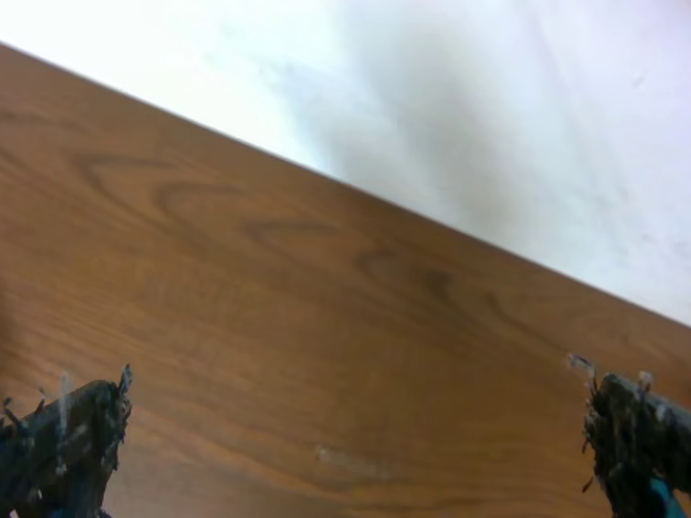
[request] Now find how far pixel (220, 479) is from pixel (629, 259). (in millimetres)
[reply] 521
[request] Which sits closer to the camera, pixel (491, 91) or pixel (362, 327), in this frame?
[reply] pixel (491, 91)
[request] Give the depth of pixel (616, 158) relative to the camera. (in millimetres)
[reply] 430
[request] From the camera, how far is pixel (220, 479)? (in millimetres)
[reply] 442
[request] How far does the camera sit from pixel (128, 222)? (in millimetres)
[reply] 506
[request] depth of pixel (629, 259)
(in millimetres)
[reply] 560
